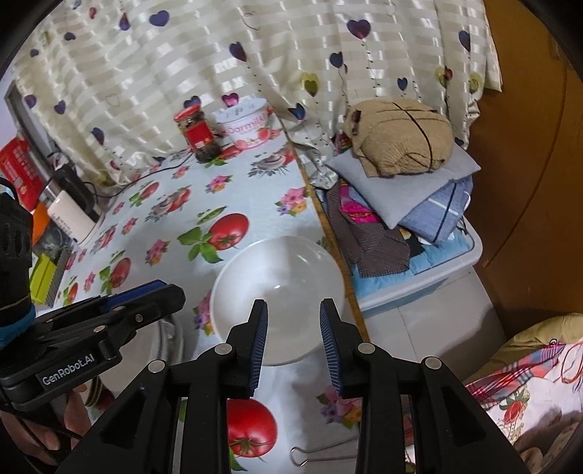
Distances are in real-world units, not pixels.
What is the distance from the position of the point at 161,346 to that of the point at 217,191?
28.3cm

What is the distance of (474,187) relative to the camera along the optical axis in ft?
2.024

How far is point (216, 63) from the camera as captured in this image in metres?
0.389

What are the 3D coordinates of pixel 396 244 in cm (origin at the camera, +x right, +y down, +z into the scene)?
(26.6, -0.9, 52.4)

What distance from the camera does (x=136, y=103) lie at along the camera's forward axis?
394 mm

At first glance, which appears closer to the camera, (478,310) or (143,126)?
(143,126)

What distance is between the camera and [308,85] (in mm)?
480

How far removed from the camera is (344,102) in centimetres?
50.1

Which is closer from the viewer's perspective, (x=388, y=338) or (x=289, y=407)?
(x=289, y=407)

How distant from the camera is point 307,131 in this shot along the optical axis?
54.7cm

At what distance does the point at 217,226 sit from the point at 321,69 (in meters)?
0.452

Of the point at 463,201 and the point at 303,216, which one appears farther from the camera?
the point at 463,201

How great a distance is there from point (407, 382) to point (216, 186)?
405 millimetres

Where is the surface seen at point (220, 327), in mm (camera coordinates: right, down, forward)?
(-56, 64, 166)

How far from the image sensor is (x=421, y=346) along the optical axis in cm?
70.3

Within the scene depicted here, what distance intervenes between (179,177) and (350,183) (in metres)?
0.434

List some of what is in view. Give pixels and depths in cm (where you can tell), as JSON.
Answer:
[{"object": "binder clip", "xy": [306, 455]}, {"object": "white plate", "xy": [175, 339], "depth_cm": 19.1}, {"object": "white bowl", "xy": [277, 291], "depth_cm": 20.7}]

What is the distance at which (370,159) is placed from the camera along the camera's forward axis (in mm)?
481
